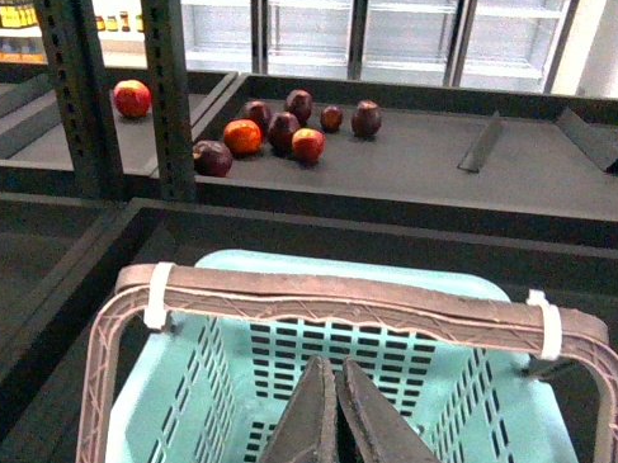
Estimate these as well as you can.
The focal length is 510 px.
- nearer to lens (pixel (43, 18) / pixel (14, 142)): Pixel (43, 18)
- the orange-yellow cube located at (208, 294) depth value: No orange-yellow cube visible
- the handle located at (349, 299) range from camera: 256 millimetres
